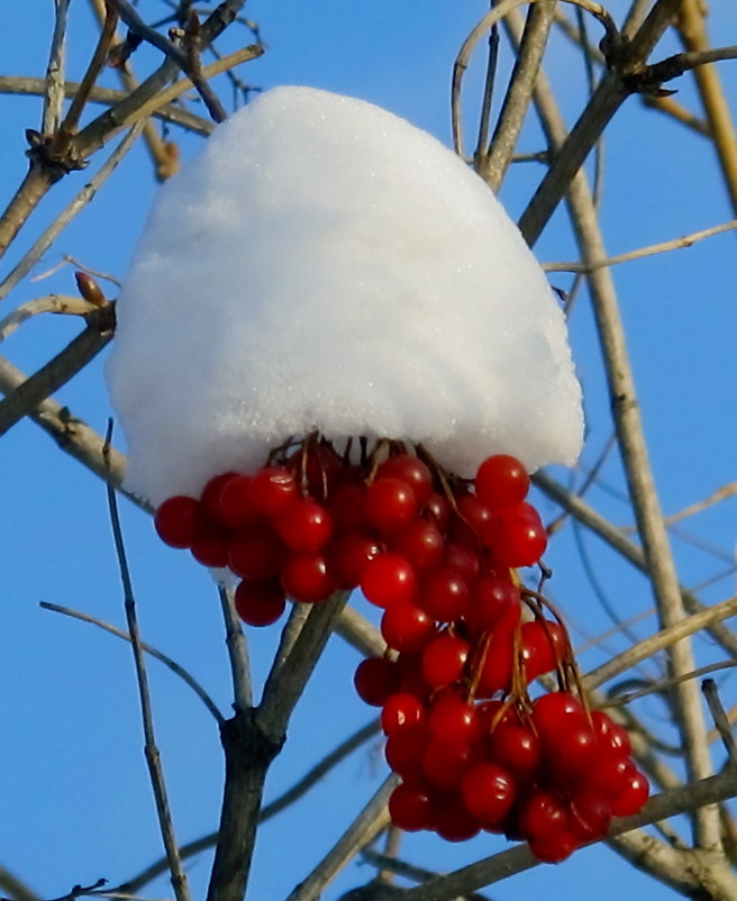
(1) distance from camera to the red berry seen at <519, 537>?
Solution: Approximately 333 mm.
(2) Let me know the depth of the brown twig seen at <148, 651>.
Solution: Approximately 428 mm.
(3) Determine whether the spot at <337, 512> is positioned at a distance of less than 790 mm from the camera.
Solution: Yep.
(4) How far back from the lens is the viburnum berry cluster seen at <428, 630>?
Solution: Approximately 339 mm.
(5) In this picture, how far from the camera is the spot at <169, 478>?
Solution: Approximately 353 mm.
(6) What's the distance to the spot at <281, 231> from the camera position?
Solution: Approximately 350 mm.
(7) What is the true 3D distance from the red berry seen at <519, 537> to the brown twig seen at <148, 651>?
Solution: Approximately 121 mm.
